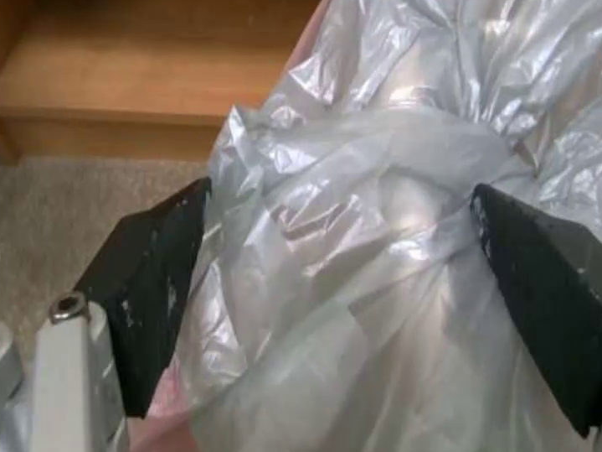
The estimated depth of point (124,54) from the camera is 0.45m.
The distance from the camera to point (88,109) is 0.42m.
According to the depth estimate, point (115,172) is 0.46m from the camera.
